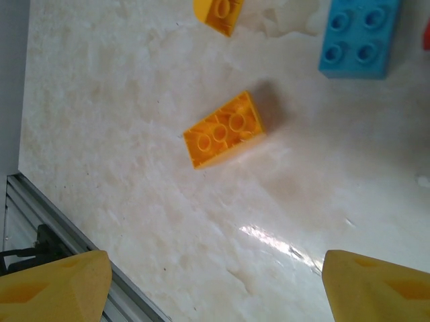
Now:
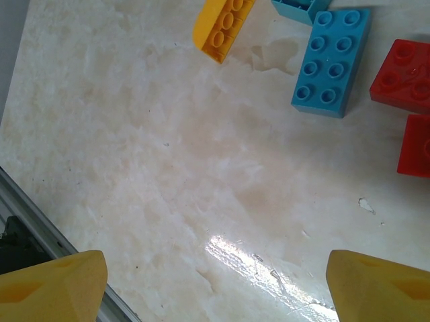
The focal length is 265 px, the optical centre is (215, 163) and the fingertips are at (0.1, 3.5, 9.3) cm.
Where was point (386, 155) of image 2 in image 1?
out of view
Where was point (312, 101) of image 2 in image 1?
[345, 63]
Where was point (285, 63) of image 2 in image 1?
[306, 23]
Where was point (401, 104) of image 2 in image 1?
out of view
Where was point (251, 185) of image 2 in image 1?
[279, 171]
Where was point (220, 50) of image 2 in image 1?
[226, 21]
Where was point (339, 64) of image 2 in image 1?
[378, 9]
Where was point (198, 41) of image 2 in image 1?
[200, 13]
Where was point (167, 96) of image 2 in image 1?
[175, 83]
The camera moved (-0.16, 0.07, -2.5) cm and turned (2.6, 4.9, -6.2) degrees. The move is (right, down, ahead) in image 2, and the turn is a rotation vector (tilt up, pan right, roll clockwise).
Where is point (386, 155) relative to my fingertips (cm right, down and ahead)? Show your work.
In image 1: out of view, so can't triangulate
Estimated depth ≈ 16.2 cm
Right of the camera = (x - centre x) · depth / focal length = (386 - 215) · 16.2 / 265 = 10.5 cm
Down from the camera = (y - centre y) · depth / focal length = (155 - 163) · 16.2 / 265 = -0.5 cm
Offset = (right, down, depth) - fingertips = (10.5, -0.5, 16.2) - (0.1, 3.5, 9.3) = (10.4, -4.0, 6.9) cm
Between the fingers? no
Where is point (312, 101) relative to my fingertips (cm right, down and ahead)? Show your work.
In image 1: (345, 63)
Lens distortion: small, but the point shifts too little to triangulate reliably
Estimated depth ≈ 17.0 cm
Right of the camera = (x - centre x) · depth / focal length = (312 - 215) · 17.0 / 265 = 6.2 cm
Down from the camera = (y - centre y) · depth / focal length = (101 - 163) · 17.0 / 265 = -4.0 cm
Offset = (right, down, depth) - fingertips = (6.2, -4.0, 17.0) - (0.1, 3.5, 9.3) = (6.1, -7.5, 7.7) cm
Between the fingers? no
